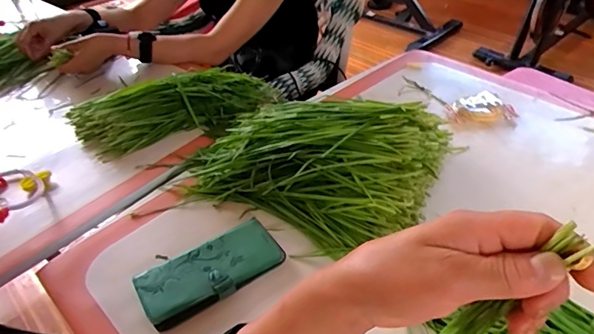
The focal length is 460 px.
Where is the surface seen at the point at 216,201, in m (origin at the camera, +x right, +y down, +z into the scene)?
(-0.108, 0.046, 0.617)

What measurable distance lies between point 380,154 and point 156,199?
0.314 m

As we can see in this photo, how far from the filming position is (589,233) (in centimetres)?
55.2

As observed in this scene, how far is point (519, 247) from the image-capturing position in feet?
0.778

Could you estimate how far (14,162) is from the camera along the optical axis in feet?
2.383

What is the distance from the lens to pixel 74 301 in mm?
524

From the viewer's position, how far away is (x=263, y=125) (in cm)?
63.8

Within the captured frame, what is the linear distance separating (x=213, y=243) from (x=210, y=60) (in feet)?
1.842

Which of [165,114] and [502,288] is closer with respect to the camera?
[502,288]

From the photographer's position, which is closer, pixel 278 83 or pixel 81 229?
pixel 81 229

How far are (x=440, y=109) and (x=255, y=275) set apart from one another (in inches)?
17.44

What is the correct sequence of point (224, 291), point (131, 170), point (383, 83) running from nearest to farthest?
point (224, 291) → point (131, 170) → point (383, 83)

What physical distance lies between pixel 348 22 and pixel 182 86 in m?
0.610

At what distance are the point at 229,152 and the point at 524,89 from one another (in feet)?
1.769

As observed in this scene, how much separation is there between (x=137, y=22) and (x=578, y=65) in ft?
6.776

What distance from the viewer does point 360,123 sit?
56.6 centimetres

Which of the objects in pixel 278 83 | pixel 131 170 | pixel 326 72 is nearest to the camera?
pixel 131 170

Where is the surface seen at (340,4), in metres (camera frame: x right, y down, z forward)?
(0.112, -0.421, 1.188)

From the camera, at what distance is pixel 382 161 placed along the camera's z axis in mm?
550

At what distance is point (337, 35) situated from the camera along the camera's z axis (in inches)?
46.54

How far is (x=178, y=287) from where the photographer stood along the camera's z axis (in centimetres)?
50.3

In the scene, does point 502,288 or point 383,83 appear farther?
point 383,83

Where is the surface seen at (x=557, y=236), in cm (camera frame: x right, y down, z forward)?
(12.8, 3.4, 22.6)
